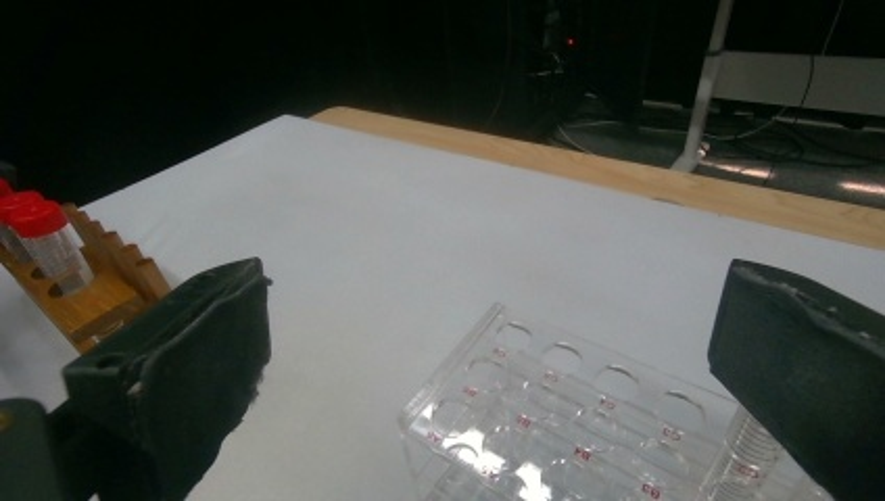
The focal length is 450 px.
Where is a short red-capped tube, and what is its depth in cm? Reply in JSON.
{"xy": [38, 220], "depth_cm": 22.8}
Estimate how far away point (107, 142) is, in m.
0.94
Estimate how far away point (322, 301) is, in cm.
35.0
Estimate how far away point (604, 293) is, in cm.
32.4
